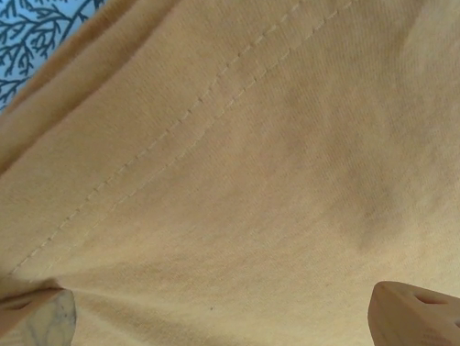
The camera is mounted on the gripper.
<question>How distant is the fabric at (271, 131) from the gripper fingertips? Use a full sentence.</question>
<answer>The Euclidean distance from the gripper fingertips to the fabric at (271, 131) is 46 mm.</answer>
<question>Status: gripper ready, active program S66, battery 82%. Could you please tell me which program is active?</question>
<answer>S66</answer>
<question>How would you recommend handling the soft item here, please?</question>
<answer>Pinch a loose fold gently and lift slowly so that it doesn't snag or stretch.</answer>
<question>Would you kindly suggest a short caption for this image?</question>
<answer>A close look at yellow-orange fabric</answer>
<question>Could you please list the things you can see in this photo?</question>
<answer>Stitched cloth, patterned surface, two gripper fingers</answer>
